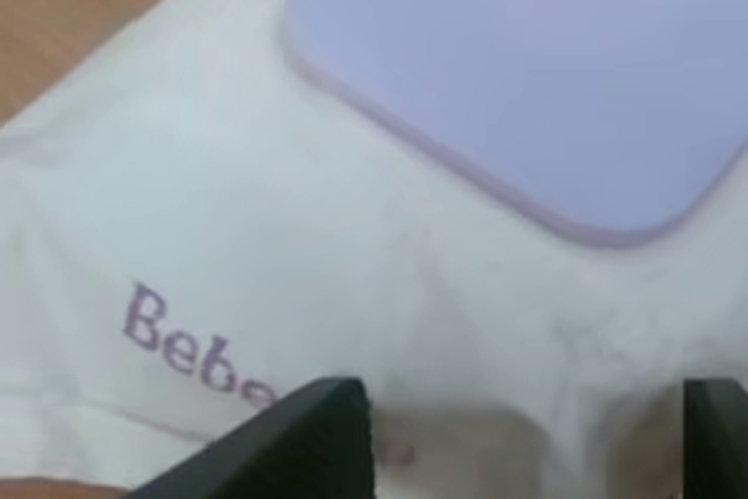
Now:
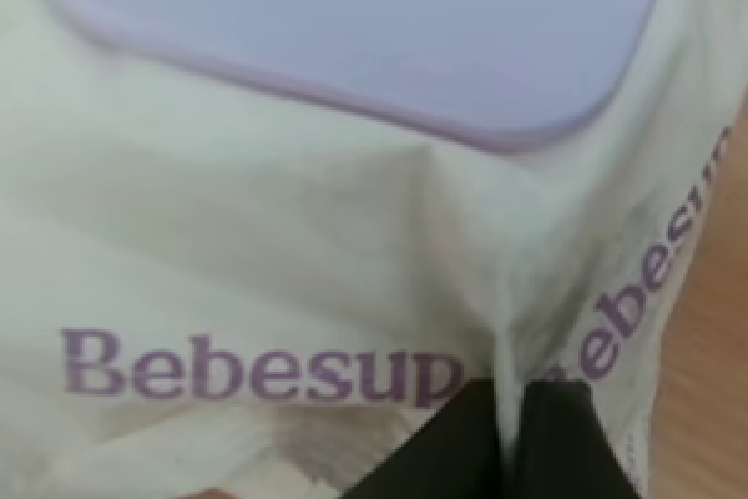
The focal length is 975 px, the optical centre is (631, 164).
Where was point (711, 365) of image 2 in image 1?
out of view
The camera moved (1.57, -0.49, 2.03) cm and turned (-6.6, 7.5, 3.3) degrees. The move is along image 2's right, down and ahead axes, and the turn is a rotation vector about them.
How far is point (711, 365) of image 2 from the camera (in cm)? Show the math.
In image 1: out of view, so can't triangulate
Depth ≈ 19.3 cm
